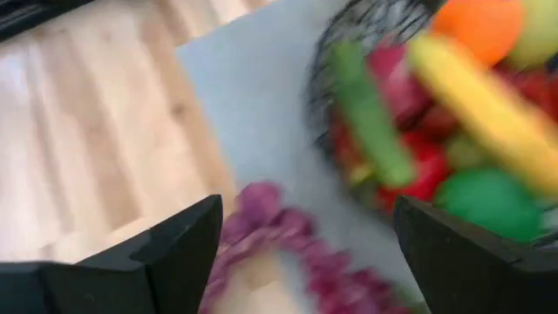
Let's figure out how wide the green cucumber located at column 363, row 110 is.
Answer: Roughly 3.8 centimetres.
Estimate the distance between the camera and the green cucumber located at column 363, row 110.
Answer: It's roughly 26.9 centimetres from the lens.
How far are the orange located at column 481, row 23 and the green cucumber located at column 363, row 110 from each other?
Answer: 12.2 centimetres
